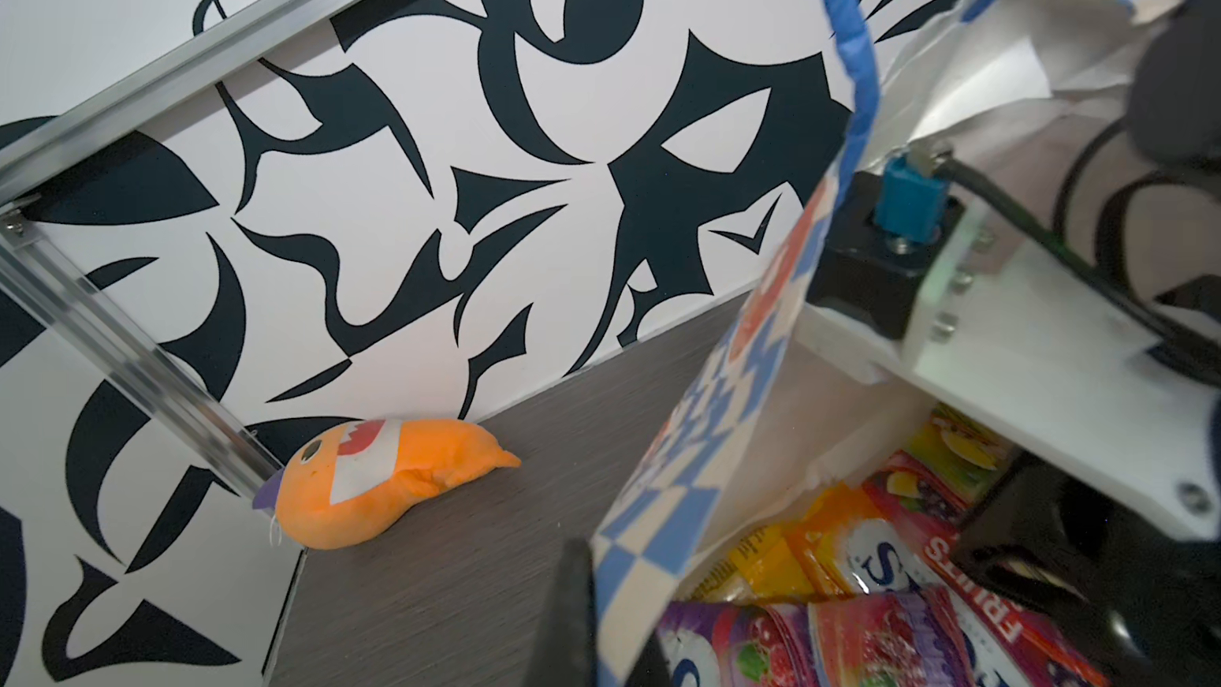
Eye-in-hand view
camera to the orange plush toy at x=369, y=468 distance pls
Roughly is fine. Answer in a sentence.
It's roughly 47 cm from the lens.

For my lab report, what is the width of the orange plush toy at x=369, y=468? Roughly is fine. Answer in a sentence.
I'd put it at 9 cm.

